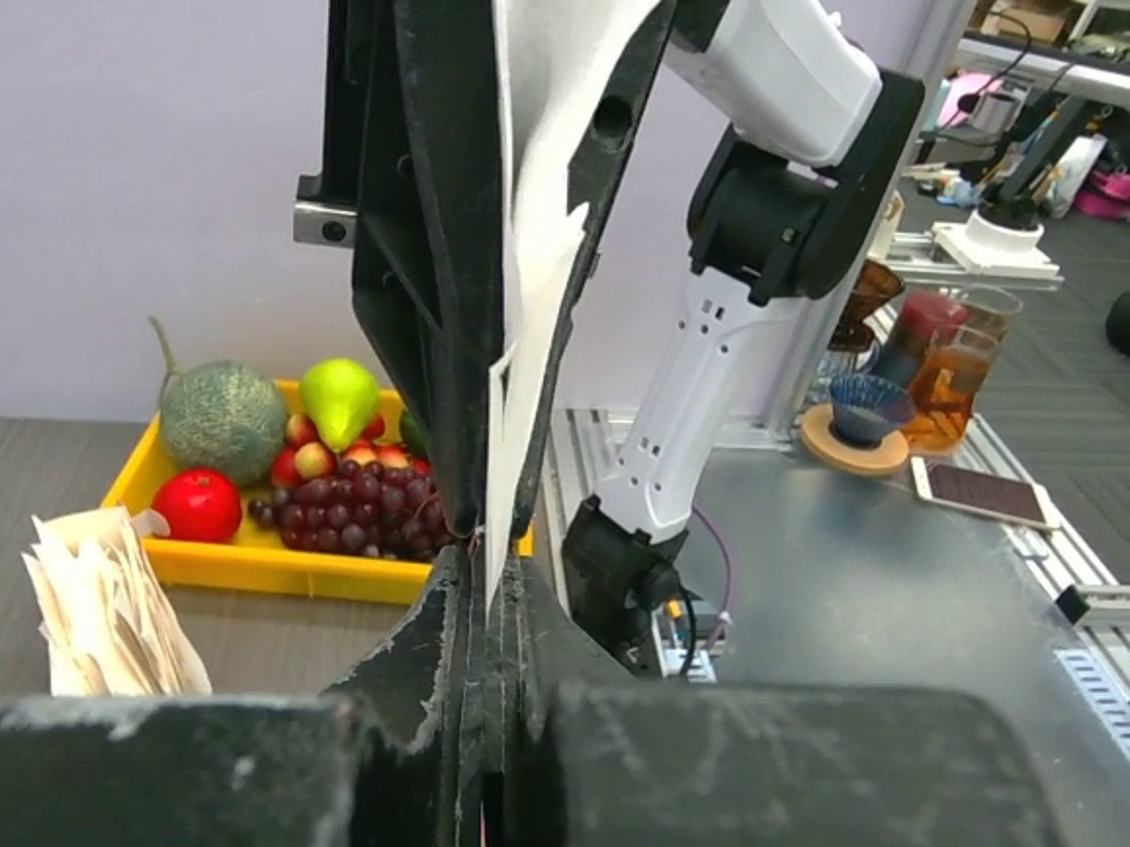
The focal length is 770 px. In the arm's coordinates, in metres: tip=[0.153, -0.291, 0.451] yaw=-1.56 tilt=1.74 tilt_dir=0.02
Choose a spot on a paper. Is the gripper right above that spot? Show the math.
Paper: pixel (558, 47)
Spot straight below the gripper: (488, 567)
Gap right in the picture ≈ 0.005 m
Gap up in the picture ≈ 0.028 m
Picture right, in the arm's axes = (cos(yaw), sin(yaw)) = (cos(-1.56), sin(-1.56)) = (0.011, -1.000)
Picture up, in the arm's axes = (-sin(yaw), cos(yaw)) = (1.000, 0.011)
Move = gap right × picture right + gap up × picture up = 0.005 × (0.011, -1.000) + 0.028 × (1.000, 0.011) = (0.028, -0.005) m
Goal = tip + move = (0.153, -0.291) + (0.028, -0.005) = (0.181, -0.296) m
Distance to move = √(0.028² + (-0.005)²) = 0.028 m
Lined up (within 0.02 m)? 0.028 ≥ 0.02, so no
